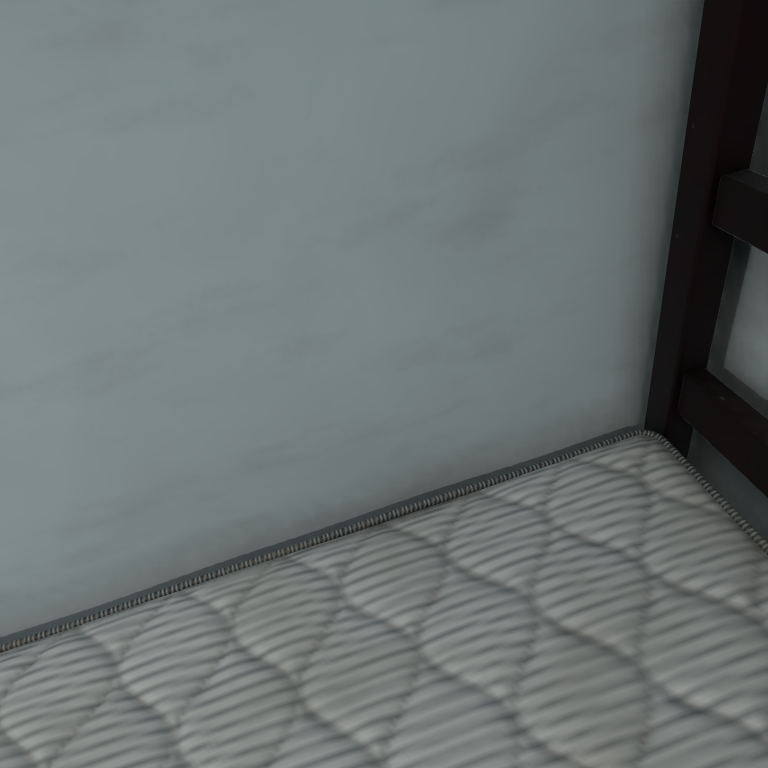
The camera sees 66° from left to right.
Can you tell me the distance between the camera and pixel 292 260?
515 mm

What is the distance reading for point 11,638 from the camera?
0.697 m

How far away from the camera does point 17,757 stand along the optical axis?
1.732 feet

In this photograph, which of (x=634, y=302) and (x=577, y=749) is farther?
(x=634, y=302)

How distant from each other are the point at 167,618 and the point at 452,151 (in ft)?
1.747

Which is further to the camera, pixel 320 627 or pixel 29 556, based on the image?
pixel 29 556

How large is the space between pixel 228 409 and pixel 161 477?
109mm

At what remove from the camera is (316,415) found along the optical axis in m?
0.623

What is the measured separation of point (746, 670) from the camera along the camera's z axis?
1.568 ft

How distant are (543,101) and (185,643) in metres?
0.600

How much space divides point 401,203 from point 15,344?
0.346 meters

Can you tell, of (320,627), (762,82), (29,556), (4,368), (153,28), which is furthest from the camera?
(29,556)

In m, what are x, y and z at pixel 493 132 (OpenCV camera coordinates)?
(0.092, -0.211, 0.496)

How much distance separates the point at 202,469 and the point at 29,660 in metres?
0.258

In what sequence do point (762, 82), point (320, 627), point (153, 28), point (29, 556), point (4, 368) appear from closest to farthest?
1. point (153, 28)
2. point (762, 82)
3. point (4, 368)
4. point (320, 627)
5. point (29, 556)

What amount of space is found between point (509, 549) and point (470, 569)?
4.5cm

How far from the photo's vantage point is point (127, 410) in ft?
1.833

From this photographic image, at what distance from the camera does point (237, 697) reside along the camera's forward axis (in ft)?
1.758

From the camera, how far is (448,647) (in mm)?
534

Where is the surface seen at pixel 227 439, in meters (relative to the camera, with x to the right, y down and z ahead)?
(-0.162, 0.057, 0.610)

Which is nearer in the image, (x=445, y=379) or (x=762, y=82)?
(x=762, y=82)

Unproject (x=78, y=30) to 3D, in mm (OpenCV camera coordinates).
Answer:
(-199, -230, 384)

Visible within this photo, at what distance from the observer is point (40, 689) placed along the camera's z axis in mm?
572
